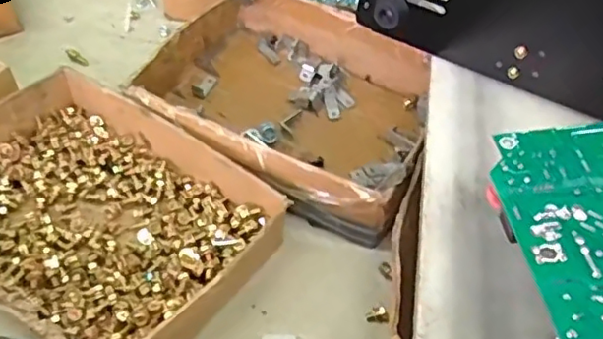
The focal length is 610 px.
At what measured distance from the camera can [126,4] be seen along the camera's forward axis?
597 millimetres

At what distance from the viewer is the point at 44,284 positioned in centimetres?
36.9

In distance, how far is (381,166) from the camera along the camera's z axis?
1.531 ft

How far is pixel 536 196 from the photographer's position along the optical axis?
0.950ft

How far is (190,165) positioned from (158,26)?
8.23 inches

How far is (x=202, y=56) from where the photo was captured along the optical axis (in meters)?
0.528

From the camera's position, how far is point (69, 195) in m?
0.422

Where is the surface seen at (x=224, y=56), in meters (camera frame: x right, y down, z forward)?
(-0.067, -0.099, 0.530)

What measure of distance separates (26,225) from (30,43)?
0.743ft

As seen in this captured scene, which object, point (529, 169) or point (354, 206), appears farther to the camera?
point (354, 206)

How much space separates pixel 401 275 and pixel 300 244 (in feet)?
0.295

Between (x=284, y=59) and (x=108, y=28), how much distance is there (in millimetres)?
176

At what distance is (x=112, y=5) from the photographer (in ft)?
1.950

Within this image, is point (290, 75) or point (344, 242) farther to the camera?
point (290, 75)

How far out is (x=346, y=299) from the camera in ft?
1.302

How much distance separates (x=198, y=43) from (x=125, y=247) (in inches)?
7.94

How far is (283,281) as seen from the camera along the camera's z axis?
0.404m

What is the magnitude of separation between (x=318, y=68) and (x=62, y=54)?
229 mm

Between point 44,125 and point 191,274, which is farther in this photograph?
point 44,125

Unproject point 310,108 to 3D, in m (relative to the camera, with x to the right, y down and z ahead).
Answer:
(0.007, -0.050, 0.500)

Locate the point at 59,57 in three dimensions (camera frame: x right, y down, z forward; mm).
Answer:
(-216, -100, 542)

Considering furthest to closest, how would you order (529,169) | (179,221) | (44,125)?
(44,125) > (179,221) > (529,169)

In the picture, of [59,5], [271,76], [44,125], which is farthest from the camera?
[59,5]
